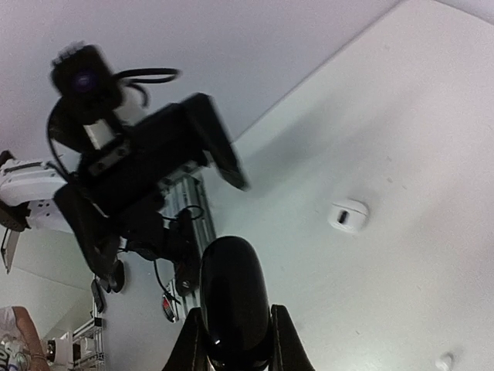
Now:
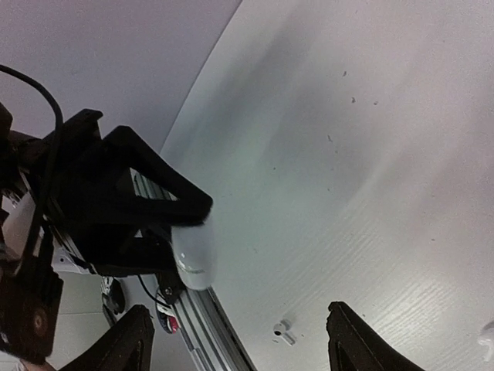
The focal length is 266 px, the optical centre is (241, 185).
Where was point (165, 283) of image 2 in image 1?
[185, 275]
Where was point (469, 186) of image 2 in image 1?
[452, 258]
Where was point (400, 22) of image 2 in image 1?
[439, 133]
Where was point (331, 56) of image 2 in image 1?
[383, 142]
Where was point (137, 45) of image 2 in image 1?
[228, 71]
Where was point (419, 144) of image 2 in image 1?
[426, 223]
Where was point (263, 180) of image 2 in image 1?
[304, 217]
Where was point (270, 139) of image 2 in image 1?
[318, 188]
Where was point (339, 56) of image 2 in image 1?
[388, 143]
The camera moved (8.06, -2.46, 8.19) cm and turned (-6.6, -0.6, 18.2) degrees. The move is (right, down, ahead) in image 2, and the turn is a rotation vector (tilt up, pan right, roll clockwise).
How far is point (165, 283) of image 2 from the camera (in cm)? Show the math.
In image 1: (185, 275)
Lens distortion: too large to triangulate
Depth by eye ≈ 44.3 cm
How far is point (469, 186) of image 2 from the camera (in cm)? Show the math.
In image 1: (452, 258)
Lens distortion: too large to triangulate
Depth by eye ≈ 16.1 cm
